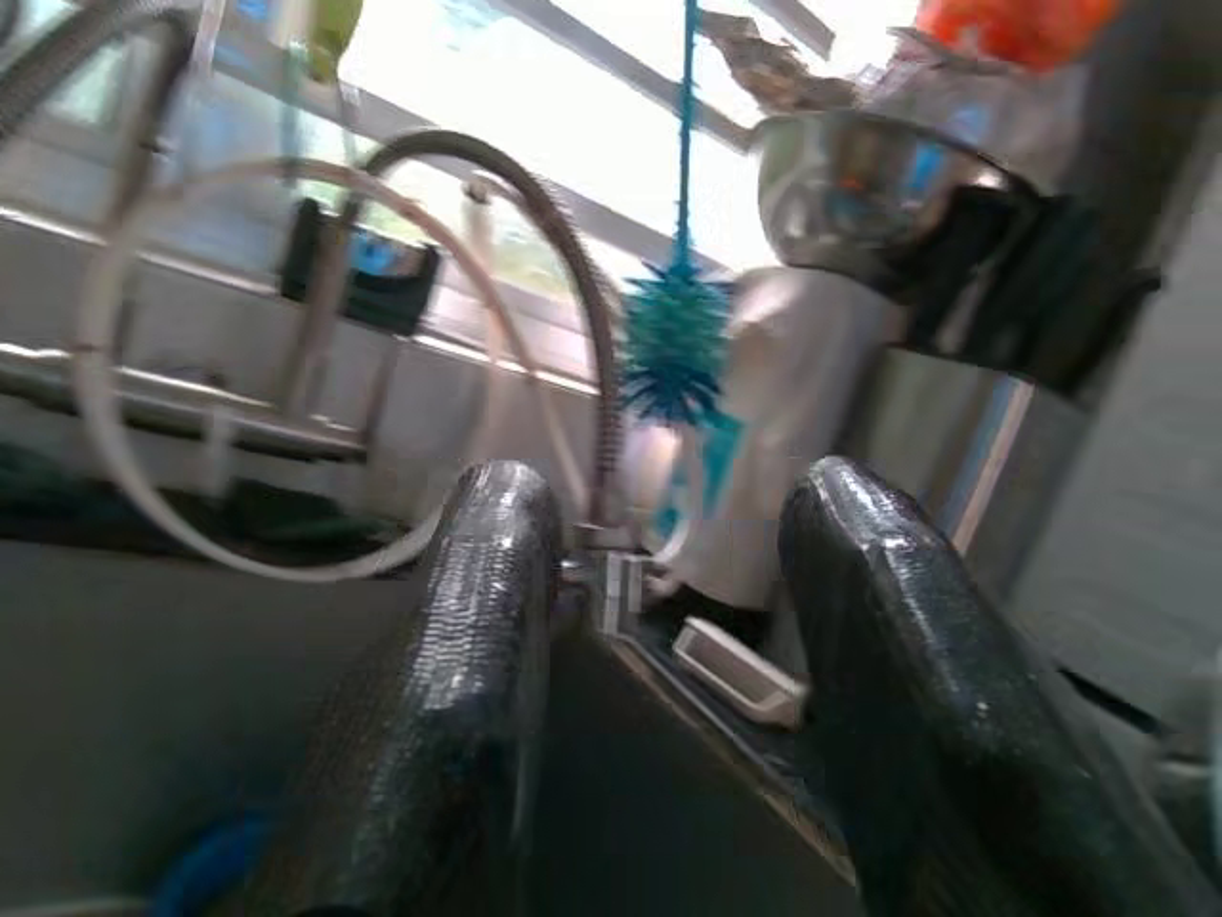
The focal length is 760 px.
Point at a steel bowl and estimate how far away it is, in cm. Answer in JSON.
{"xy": [850, 176], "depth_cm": 47.9}
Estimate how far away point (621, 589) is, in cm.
36.0
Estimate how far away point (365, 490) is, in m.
0.473
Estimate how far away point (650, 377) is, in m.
0.383
